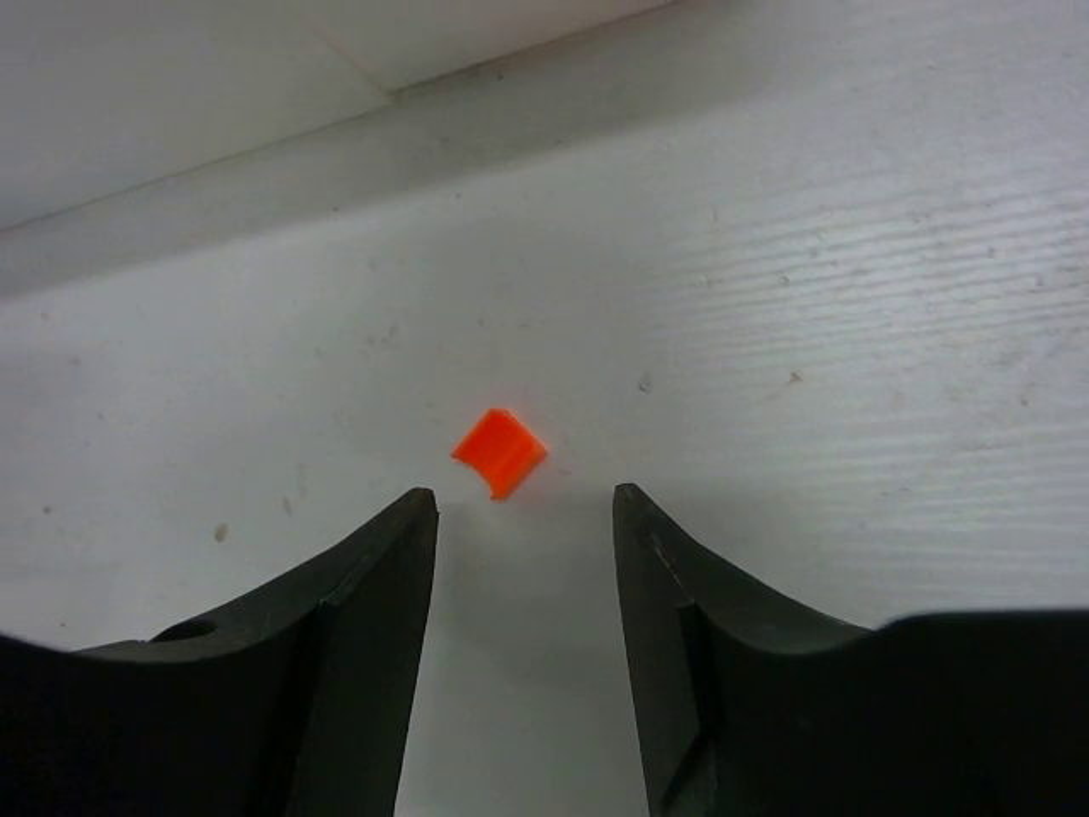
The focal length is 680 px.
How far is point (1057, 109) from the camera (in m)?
0.134
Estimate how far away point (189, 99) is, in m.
0.156
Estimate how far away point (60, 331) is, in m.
0.215
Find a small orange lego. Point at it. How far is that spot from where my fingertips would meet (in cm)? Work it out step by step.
Where the fingertips would meet: pixel (524, 500), depth ≈ 14.9 cm
Small orange lego: pixel (501, 446), depth ≈ 16.2 cm
Ahead = object depth − fingertip depth = 16.2 − 14.9 = 1.3 cm
Right of the fingertips ≈ -0.6 cm
Down from the fingertips ≈ -1.1 cm
Distance = √(ahead² + right² + down²) = √(1.3² + (-0.6)² + (-1.1)²) = 1.8 cm
